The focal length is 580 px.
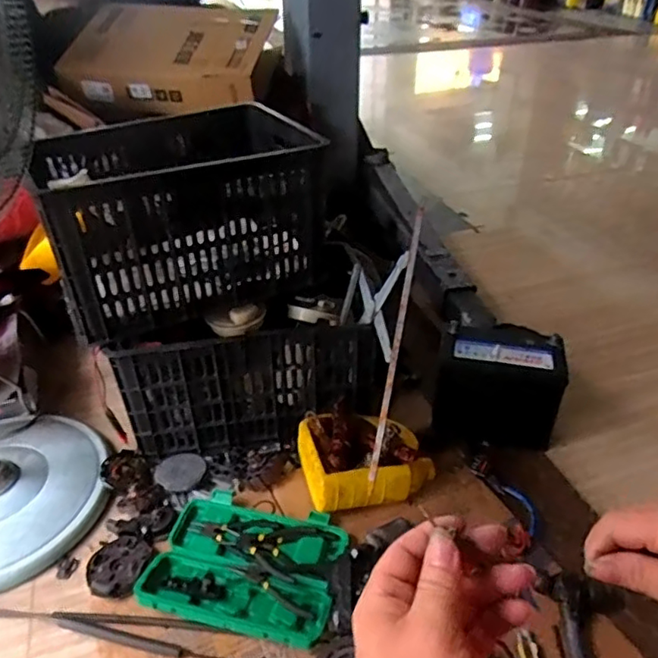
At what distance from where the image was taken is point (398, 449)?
1016 mm

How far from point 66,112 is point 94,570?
1236mm

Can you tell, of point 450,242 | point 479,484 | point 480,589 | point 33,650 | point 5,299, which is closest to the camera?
point 480,589

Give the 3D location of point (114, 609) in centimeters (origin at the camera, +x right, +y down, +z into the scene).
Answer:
(-33.4, 43.6, 89.8)

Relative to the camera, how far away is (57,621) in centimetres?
89.4

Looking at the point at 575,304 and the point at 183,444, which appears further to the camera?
the point at 575,304

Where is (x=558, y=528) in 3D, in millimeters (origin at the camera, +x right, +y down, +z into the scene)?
(403, 351, 1016)

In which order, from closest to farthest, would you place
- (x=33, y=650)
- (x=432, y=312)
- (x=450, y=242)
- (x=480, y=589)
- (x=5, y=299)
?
(x=480, y=589)
(x=33, y=650)
(x=5, y=299)
(x=432, y=312)
(x=450, y=242)

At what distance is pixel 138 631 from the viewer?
867mm

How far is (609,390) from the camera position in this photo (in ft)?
4.414

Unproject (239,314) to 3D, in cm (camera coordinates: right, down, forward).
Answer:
(-17.3, -2.7, 112.1)

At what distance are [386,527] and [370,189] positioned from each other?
125.4 cm

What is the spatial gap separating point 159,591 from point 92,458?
37.1 centimetres

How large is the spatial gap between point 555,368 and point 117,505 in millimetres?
846

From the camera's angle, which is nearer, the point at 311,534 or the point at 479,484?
the point at 311,534

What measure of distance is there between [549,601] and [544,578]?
0.120 feet

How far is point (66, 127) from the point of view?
1.620 meters

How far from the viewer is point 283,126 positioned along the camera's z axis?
1.157 m

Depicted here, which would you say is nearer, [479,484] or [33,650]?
[33,650]

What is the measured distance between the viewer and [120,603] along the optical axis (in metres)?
0.904

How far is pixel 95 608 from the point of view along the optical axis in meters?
0.901

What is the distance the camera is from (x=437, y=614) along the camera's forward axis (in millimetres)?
284

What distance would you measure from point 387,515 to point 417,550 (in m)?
0.709
